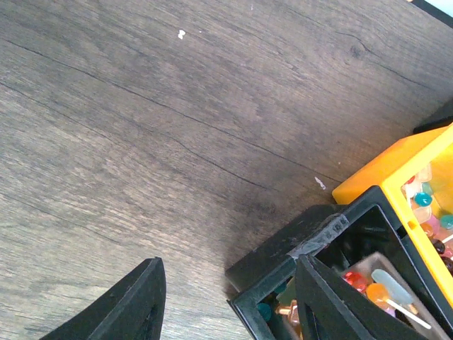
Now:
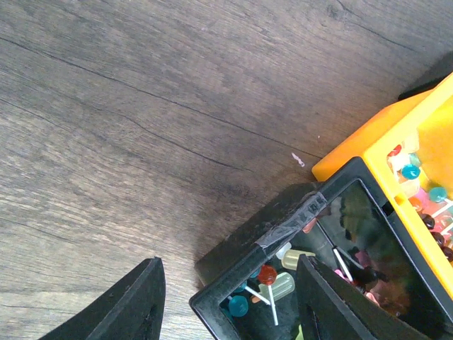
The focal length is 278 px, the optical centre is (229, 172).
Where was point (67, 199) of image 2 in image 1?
[120, 207]
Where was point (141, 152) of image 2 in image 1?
[184, 170]
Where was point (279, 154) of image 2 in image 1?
[304, 177]
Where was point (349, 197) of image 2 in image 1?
[367, 220]
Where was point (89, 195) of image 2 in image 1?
[138, 204]
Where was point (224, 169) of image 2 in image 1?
[255, 188]
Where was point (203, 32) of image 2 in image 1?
[242, 68]
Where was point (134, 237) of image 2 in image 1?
[174, 244]
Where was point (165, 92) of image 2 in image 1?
[207, 118]
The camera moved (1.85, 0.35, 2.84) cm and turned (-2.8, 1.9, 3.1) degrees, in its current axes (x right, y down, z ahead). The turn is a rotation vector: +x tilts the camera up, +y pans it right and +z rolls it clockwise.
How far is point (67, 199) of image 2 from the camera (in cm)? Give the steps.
Match in image 1: (120, 207)
Lens distortion: small
Without the rotation = (120, 207) rotated by (2.8, -1.9, -3.1) degrees = (112, 200)
Parallax in x = 112 - 67 = 45 px
Pixels from centre = 112 - 229 = -117 px
Depth = (focal length * move right - pixels from centre * move ahead) / parallax = (278 * 1.85 - (-117) * 2.84) / 45 = (514.3 - (-332.28)) / 45 = 846.58 / 45 = 18.8 cm
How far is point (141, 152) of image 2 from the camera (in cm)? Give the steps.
Match in image 1: (184, 170)
Lens distortion: small
Without the rotation = (184, 170) rotated by (2.8, -1.9, -3.1) degrees = (174, 159)
Parallax in x = 174 - 141 = 33 px
Pixels from centre = 174 - 229 = -55 px
Depth = (focal length * move right - pixels from centre * move ahead) / parallax = (278 * 1.85 - (-55) * 2.84) / 33 = (514.3 - (-156.2)) / 33 = 670.5 / 33 = 20.3 cm
